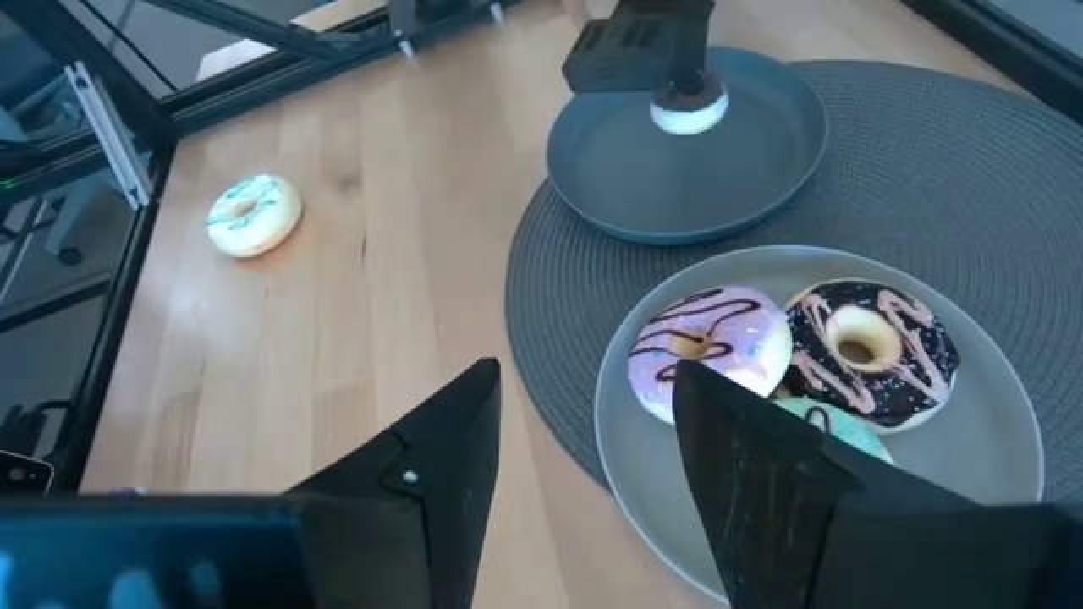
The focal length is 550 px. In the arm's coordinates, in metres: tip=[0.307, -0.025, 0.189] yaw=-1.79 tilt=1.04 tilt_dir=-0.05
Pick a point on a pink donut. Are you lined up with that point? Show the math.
Pink donut: at (711, 345)
Where the gripper would land if it went straight down: (673, 582)
Gap right in the picture ≈ 0.035 m
Gap up in the picture ≈ 0.099 m
Picture right, in the arm's axes = (cos(yaw), sin(yaw)) = (cos(-1.79), sin(-1.79)) = (-0.217, -0.976)
Picture up, in the arm's axes = (-sin(yaw), cos(yaw)) = (0.976, -0.217)
Move = gap right × picture right + gap up × picture up = 0.035 × (-0.217, -0.976) + 0.099 × (0.976, -0.217) = (0.089, -0.056) m
Goal = tip + move = (0.307, -0.025) + (0.089, -0.056) = (0.396, -0.081) m
Distance to move = √(0.089² + (-0.056)²) = 0.105 m
Lined up (within 0.02 m)? 0.105 ≥ 0.02, so no
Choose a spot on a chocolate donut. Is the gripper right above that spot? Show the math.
Chocolate donut: at (872, 345)
Where the gripper would land if it went straight down: (673, 582)
Gap right in the picture ≈ 0.112 m
Gap up in the picture ≈ 0.100 m
Picture right, in the arm's axes = (cos(yaw), sin(yaw)) = (cos(-1.79), sin(-1.79)) = (-0.217, -0.976)
Picture up, in the arm's axes = (-sin(yaw), cos(yaw)) = (0.976, -0.217)
Move = gap right × picture right + gap up × picture up = 0.112 × (-0.217, -0.976) + 0.100 × (0.976, -0.217) = (0.073, -0.131) m
Goal = tip + move = (0.307, -0.025) + (0.073, -0.131) = (0.380, -0.156) m
Distance to move = √(0.073² + (-0.131)²) = 0.150 m
Lined up (within 0.02 m)? 0.150 ≥ 0.02, so no
